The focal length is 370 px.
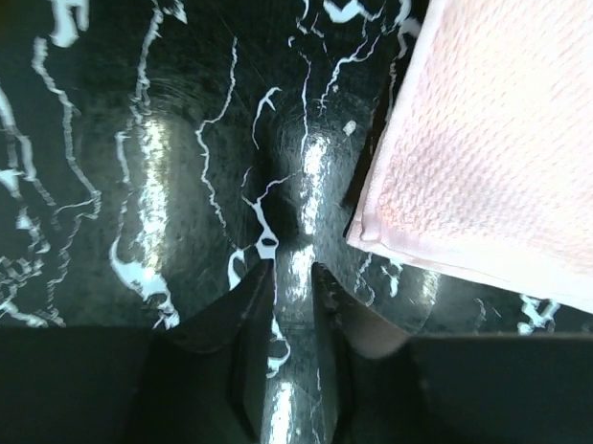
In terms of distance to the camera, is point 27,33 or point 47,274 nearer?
point 27,33

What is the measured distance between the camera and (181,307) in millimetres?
187

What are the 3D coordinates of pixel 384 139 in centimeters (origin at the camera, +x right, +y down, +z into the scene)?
(4.0, -3.7, 16.8)

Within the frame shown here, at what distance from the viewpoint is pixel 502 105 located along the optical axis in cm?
17.0

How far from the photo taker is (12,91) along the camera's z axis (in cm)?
15.0

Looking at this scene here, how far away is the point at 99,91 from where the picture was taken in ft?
0.504

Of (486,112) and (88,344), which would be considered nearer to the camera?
(88,344)

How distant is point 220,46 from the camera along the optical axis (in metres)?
0.154

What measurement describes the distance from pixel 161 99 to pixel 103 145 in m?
0.032

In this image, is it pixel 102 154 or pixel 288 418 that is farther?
pixel 288 418

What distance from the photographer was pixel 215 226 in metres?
0.176

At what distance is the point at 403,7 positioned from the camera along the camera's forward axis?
0.520 feet

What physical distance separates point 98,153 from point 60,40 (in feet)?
0.148

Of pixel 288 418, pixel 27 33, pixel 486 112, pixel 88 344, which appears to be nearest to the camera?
pixel 88 344

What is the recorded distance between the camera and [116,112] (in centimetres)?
15.7

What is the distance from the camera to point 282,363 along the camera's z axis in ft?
0.669

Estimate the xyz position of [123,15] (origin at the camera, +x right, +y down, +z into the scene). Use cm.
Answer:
(-6.9, -8.2, 14.7)

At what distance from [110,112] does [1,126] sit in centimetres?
4.4

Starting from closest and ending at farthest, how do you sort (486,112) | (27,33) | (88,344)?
(88,344), (27,33), (486,112)

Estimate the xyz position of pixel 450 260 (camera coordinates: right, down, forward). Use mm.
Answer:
(79, 20, 191)

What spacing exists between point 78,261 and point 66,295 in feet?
0.062

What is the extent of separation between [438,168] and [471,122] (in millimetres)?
26

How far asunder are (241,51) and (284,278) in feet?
0.350
